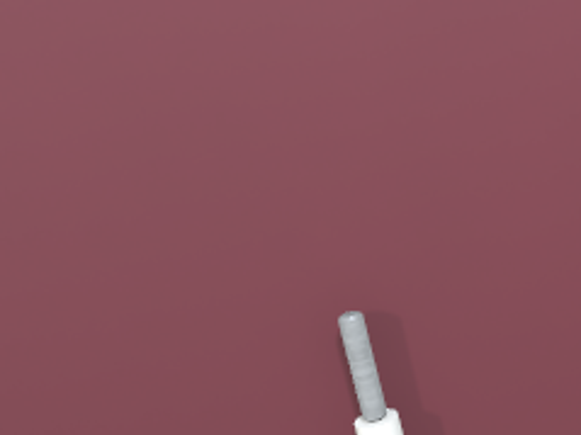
Operator: How far is the spot at pixel (489, 356) from where the picture was taken? I need it in cm. Tell me briefly.
Robot: About 16.5 centimeters.
Operator: How far into the scene is the spot at pixel (256, 215), counting from the camera? I need it in cm. Tell me briefly.
Robot: Looks like 16.2 centimeters.
Operator: Depth of the spot at pixel (227, 382) from the viewer? I need it in cm. Tell me briefly.
Robot: Somewhere near 16.7 centimeters.
Operator: what is distance between the spot at pixel (489, 356) and the spot at pixel (543, 195)
I need it in cm. Tell me briefly.
Robot: Roughly 2.8 centimeters in a straight line.
Operator: In this picture, how far from the camera is the spot at pixel (543, 195)? I need it in cm. Answer in a sentence.
Robot: That's 15.9 centimeters.
Operator: Give the depth of the spot at pixel (79, 125) relative to the camera. I need it in cm. Answer in a sentence.
Robot: The spot at pixel (79, 125) sits about 16.1 centimeters away.
